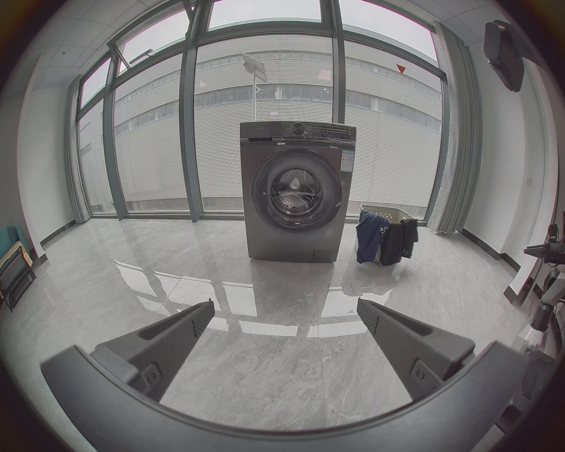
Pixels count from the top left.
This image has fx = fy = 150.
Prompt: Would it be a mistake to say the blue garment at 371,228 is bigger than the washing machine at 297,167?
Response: yes

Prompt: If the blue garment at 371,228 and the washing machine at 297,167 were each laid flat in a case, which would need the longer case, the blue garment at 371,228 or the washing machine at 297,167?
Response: the washing machine

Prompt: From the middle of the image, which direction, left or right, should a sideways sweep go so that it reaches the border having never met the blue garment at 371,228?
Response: left

